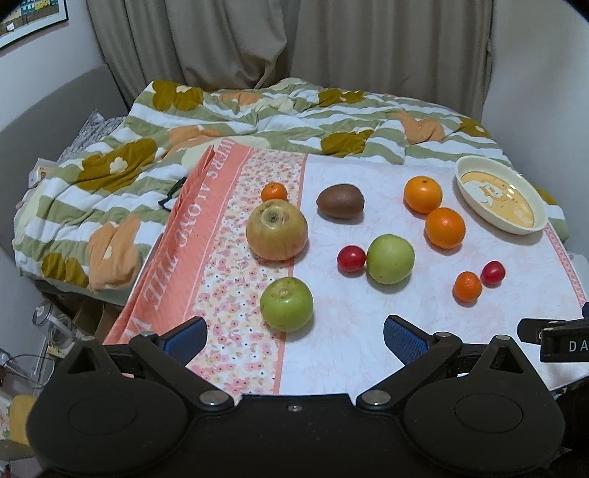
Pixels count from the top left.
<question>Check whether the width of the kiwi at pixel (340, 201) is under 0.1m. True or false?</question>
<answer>true</answer>
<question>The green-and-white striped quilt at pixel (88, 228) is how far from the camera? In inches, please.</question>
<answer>About 26.4in from the camera.</answer>
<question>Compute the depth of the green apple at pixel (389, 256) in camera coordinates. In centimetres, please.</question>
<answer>The depth is 27.6cm.</answer>
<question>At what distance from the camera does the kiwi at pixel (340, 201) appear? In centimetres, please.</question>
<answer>Estimated at 35.0cm.</answer>
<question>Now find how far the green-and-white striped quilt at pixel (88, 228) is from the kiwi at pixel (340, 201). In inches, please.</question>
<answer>It's about 30.2in.</answer>
